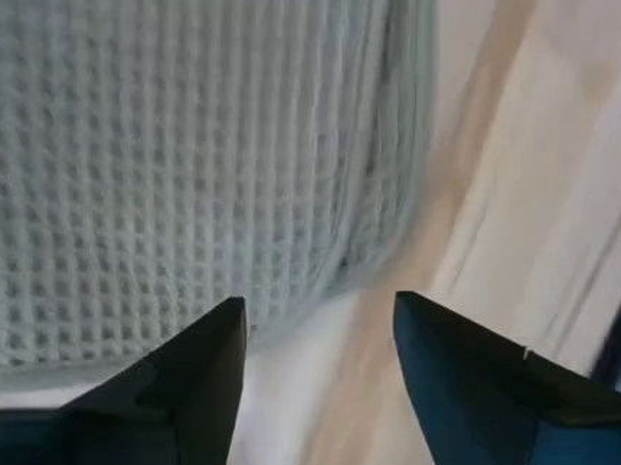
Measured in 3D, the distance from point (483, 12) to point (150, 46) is five inches.
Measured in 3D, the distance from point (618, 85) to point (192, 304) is seven inches.
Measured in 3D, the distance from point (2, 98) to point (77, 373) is four inches.
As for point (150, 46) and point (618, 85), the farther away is point (618, 85).
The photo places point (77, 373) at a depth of six inches.
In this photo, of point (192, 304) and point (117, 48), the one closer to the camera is point (117, 48).
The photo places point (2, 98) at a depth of five inches.
